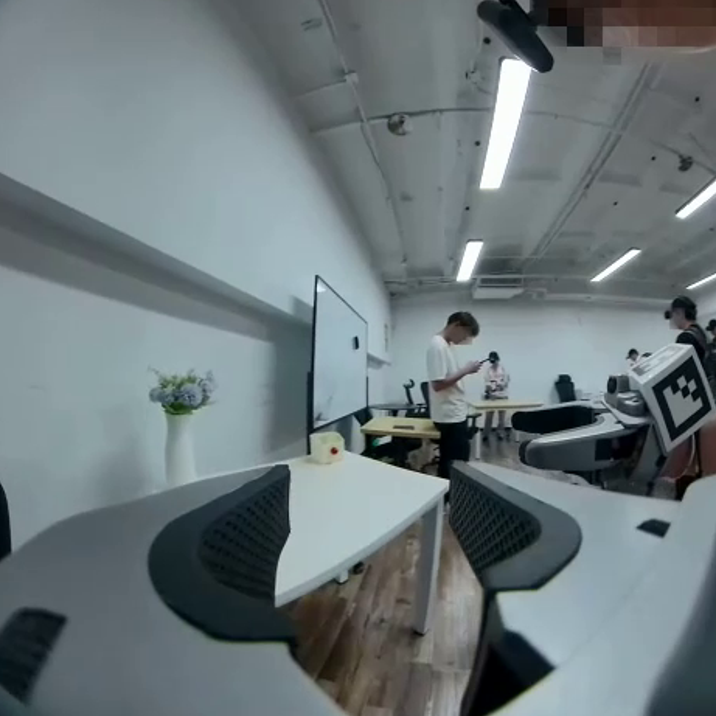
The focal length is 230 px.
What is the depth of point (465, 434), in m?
1.753
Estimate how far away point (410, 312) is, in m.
5.579
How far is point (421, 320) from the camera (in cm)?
547.2
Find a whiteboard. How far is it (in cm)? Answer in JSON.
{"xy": [340, 328], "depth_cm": 179.4}
